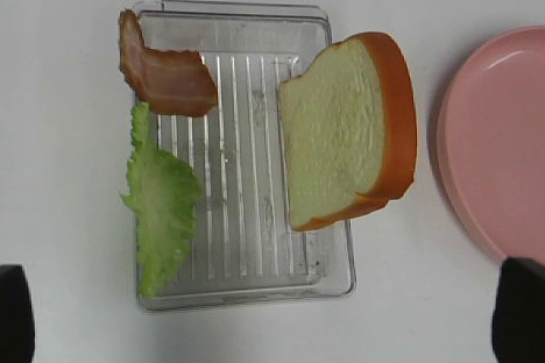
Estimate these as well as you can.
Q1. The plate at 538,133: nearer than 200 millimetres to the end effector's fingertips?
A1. no

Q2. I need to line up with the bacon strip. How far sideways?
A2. 59 millimetres left

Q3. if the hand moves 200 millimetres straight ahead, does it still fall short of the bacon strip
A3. yes

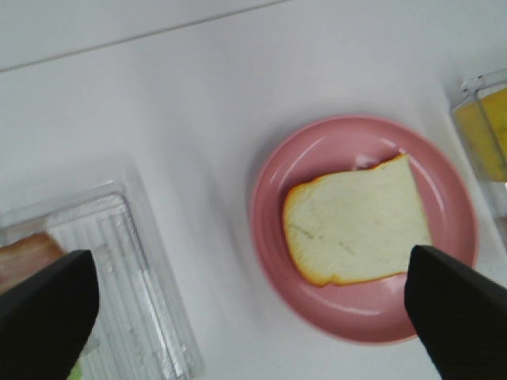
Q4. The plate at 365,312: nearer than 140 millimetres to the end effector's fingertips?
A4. no

